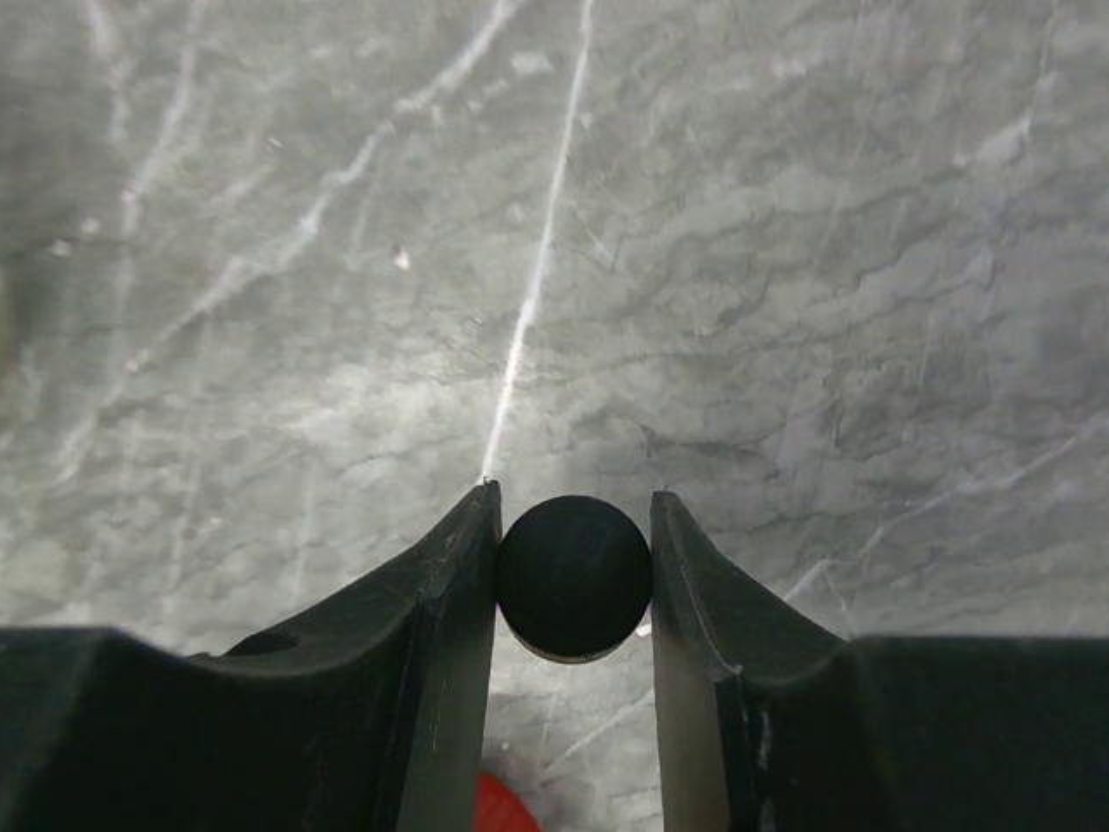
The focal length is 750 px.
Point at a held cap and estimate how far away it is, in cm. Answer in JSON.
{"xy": [574, 581], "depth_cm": 13.2}
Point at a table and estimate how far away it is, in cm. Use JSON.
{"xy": [898, 260], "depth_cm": 16.6}
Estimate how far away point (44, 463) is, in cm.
20.1
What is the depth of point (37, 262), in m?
0.196
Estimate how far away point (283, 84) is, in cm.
18.1
